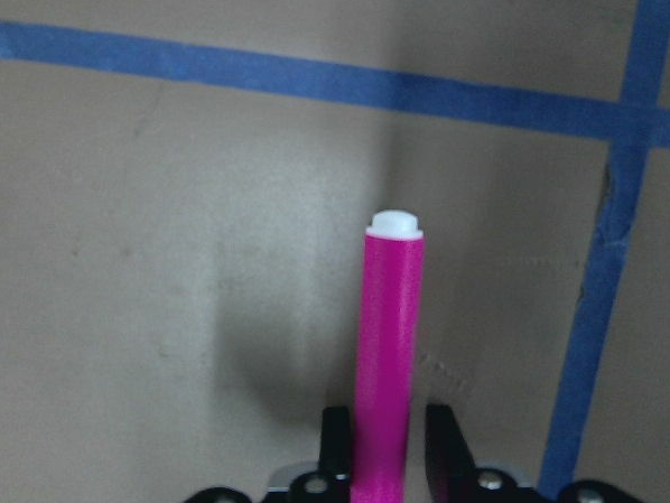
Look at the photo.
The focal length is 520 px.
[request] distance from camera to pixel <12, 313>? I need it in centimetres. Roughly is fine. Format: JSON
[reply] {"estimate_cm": 15}
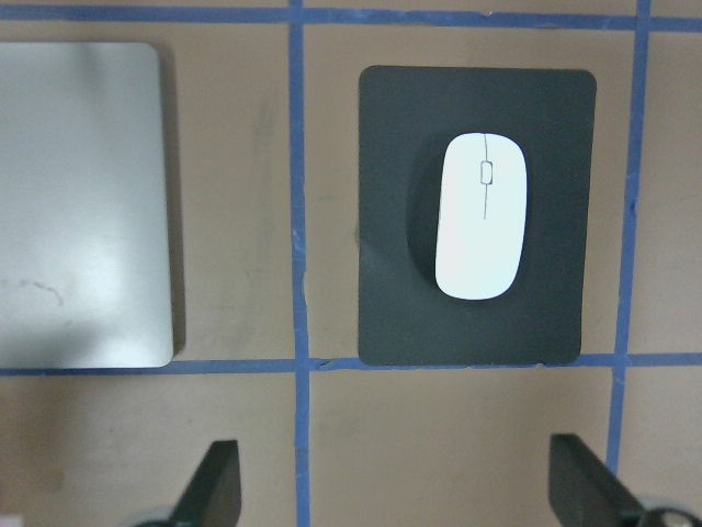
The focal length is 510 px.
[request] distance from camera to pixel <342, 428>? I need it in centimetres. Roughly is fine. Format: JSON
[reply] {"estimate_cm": 37}
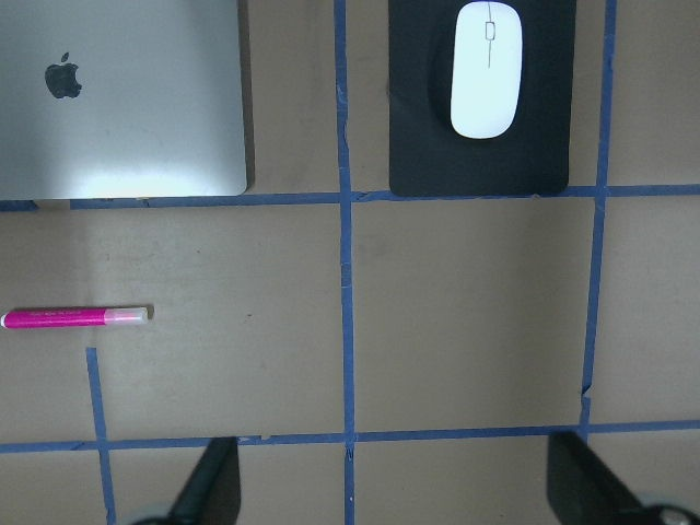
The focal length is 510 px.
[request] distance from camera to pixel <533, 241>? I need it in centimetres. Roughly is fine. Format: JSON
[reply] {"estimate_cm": 48}
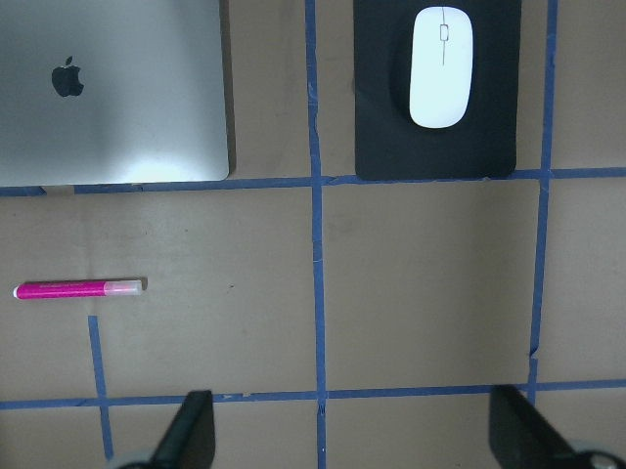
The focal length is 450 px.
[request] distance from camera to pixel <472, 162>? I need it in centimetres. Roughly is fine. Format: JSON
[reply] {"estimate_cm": 47}
